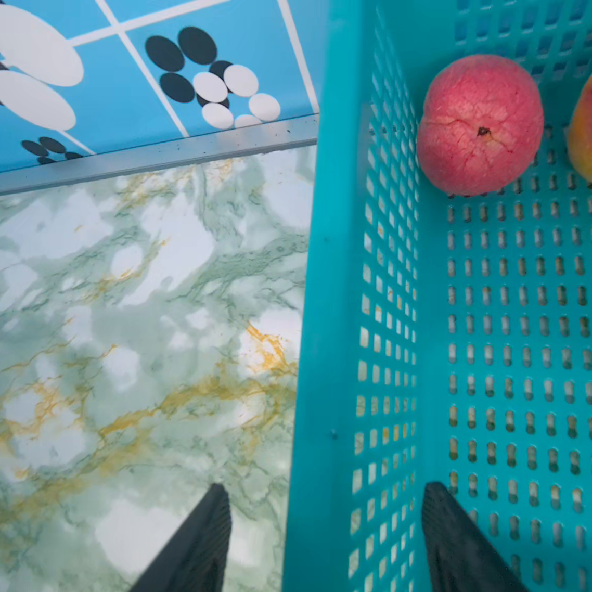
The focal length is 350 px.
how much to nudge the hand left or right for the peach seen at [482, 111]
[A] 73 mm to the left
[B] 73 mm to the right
[B] 73 mm to the right
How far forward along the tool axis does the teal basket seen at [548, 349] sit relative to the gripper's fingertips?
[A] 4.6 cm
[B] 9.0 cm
[B] 9.0 cm
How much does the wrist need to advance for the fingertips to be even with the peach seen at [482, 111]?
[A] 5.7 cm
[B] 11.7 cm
[B] 11.7 cm
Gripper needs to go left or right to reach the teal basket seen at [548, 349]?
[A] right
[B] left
[A] right
